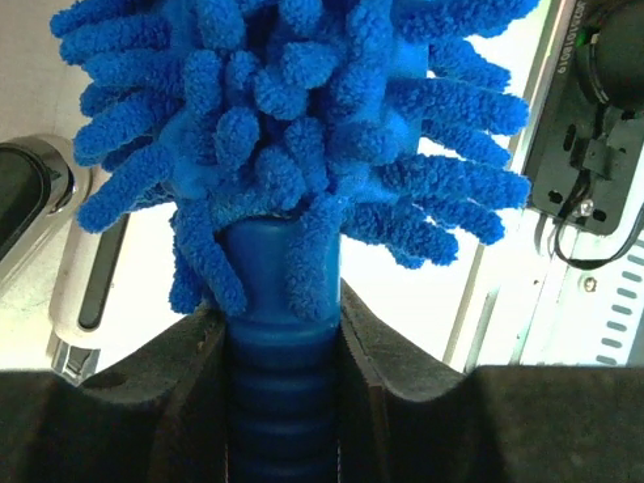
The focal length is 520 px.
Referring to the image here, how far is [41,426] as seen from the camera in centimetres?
3.3

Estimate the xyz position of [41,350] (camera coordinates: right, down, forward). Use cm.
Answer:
(-12.5, 4.9, 22.2)

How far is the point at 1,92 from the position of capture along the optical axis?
205 millimetres

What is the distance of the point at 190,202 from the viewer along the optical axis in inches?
3.96

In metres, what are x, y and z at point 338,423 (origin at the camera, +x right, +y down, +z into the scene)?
(0.003, 0.038, 0.108)

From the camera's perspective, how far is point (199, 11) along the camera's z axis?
3.39 inches

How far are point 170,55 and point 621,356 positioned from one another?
1.149 ft

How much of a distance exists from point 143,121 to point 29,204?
0.092 m

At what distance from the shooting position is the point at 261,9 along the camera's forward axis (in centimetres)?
8.8

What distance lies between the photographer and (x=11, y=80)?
206 millimetres

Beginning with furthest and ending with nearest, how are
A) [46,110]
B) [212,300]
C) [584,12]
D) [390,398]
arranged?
[584,12] > [46,110] > [212,300] > [390,398]

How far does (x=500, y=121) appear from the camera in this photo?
9.5cm

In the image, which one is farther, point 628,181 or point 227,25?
point 628,181

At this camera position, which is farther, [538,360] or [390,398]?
[538,360]

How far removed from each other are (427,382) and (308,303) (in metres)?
0.032

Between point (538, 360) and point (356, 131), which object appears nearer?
point (356, 131)

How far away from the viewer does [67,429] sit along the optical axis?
0.121 feet

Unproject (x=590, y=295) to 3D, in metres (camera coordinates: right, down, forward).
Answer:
(0.166, 0.033, 0.329)

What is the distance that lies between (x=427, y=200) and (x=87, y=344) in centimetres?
17.7

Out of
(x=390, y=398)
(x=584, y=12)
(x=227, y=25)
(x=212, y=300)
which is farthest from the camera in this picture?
(x=584, y=12)

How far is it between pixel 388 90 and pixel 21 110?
18.3cm

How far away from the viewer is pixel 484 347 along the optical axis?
0.308 m
